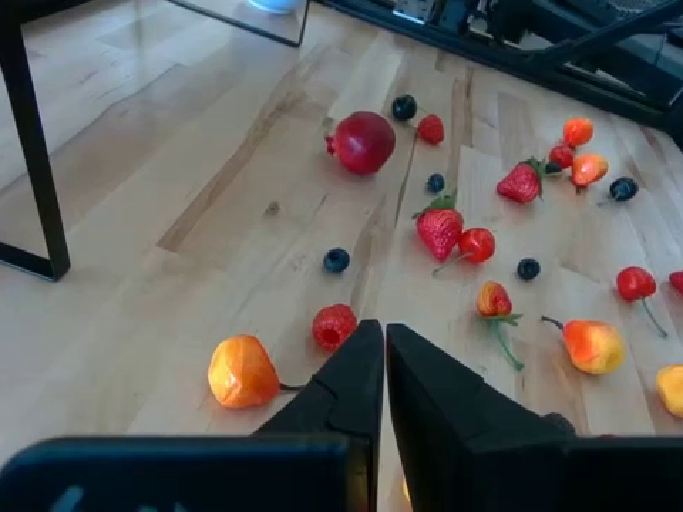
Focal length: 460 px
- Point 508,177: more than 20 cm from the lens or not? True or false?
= true
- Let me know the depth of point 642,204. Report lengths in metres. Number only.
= 0.477
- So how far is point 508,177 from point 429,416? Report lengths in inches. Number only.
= 15.5
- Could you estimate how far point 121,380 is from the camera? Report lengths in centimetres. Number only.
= 21.6
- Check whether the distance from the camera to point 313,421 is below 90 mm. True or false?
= true
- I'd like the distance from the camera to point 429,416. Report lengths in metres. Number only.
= 0.071
